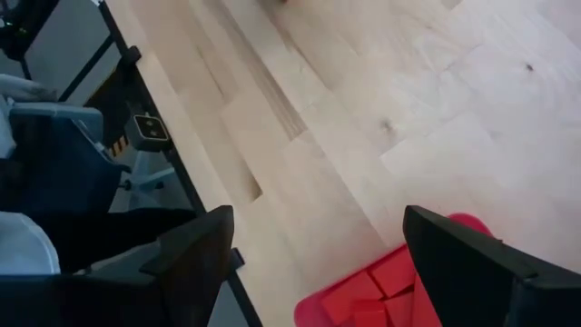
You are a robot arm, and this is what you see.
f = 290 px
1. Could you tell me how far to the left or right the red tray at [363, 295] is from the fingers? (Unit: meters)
0.054 meters right.
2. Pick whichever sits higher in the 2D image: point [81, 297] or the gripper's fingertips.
The gripper's fingertips.
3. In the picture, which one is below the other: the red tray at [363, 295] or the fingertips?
The red tray at [363, 295].
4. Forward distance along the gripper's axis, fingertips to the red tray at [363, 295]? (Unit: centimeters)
Roughly 11.1 centimeters.
